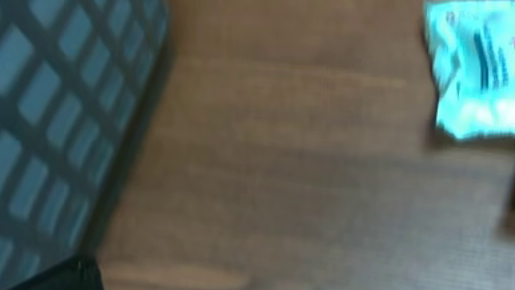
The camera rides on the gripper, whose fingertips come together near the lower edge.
| the teal packet seen at (494, 104) side-to-side offset from the jaws (cm; positive means right) | 10.9 |
| the teal packet seen at (494, 104) forward distance from tips along the gripper's axis (cm) | 18.1 |
